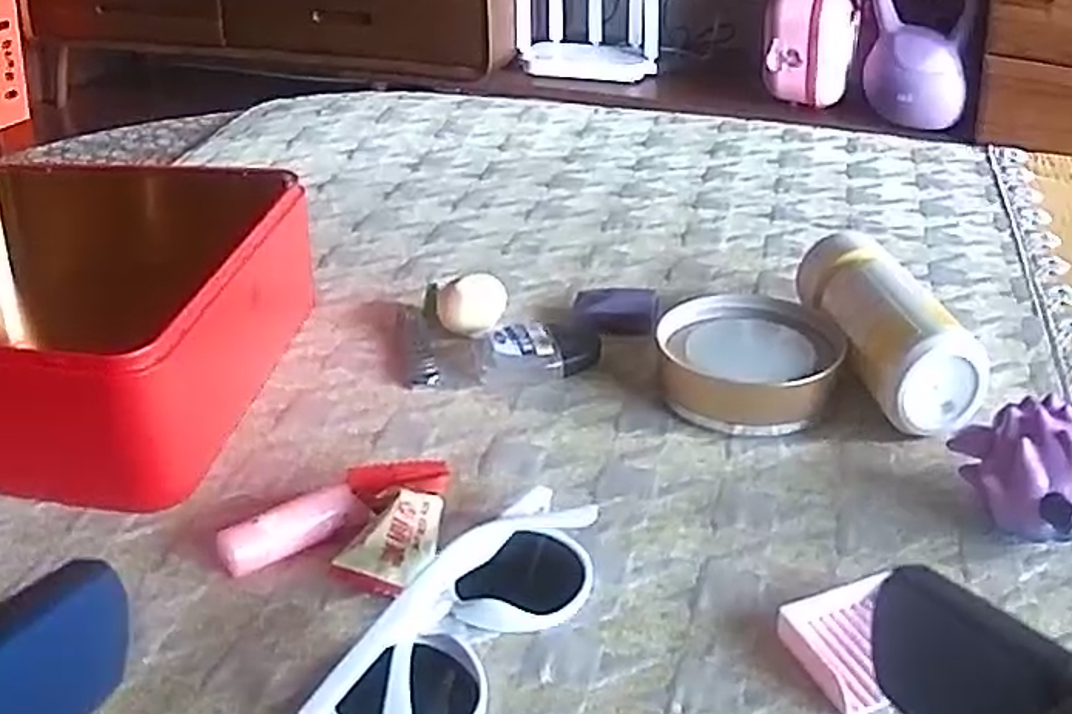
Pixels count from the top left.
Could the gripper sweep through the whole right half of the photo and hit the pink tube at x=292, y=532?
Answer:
no
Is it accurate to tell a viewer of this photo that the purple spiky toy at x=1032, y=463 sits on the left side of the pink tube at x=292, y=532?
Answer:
no
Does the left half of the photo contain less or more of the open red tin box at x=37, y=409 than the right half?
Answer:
more
